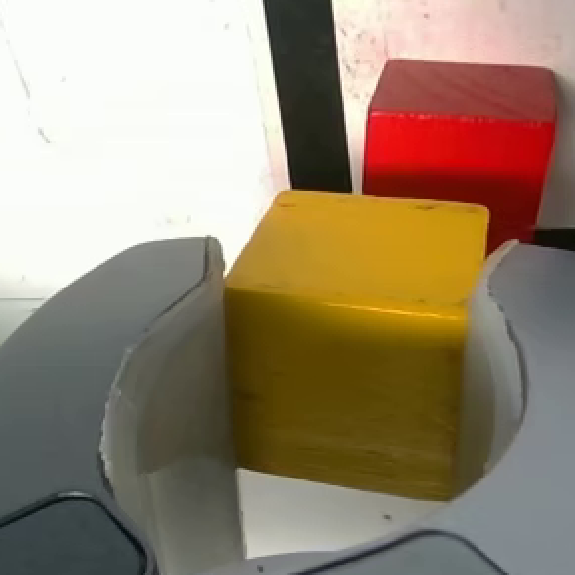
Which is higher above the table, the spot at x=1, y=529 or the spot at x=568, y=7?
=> The spot at x=1, y=529.
